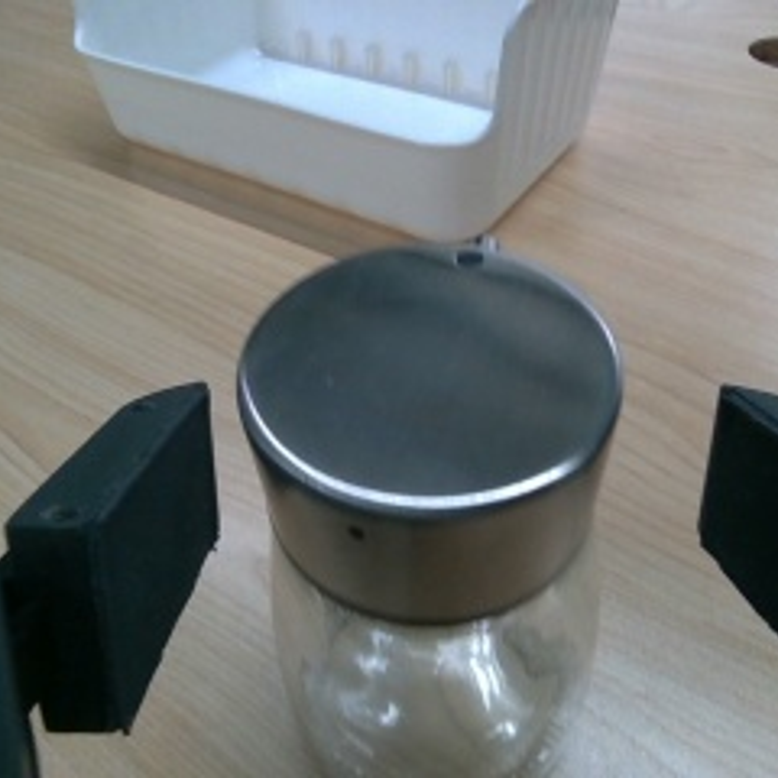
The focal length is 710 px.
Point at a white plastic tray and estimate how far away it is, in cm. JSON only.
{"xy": [397, 105], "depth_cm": 36.9}
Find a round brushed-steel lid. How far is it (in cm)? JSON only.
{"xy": [429, 380], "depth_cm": 9.2}
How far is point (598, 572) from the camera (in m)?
0.18
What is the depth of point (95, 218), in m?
0.31
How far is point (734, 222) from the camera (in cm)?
29.0
